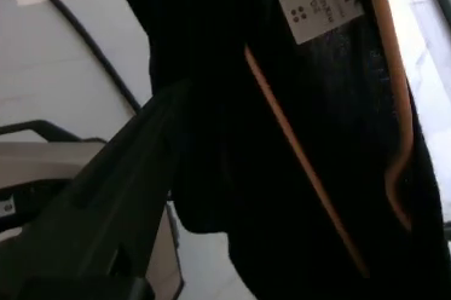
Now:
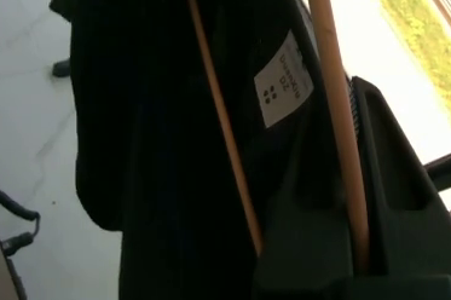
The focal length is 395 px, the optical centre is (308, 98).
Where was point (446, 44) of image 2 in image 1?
out of view
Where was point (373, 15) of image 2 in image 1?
out of view
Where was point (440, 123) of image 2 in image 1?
out of view
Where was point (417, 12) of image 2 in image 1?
out of view
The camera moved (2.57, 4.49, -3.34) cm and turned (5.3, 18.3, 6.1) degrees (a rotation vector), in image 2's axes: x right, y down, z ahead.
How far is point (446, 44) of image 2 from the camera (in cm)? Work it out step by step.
Match in image 1: out of view, so can't triangulate
Depth ~ 215.6 cm
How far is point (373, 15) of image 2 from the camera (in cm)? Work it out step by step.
Match in image 1: out of view, so can't triangulate
Depth ~ 236.0 cm
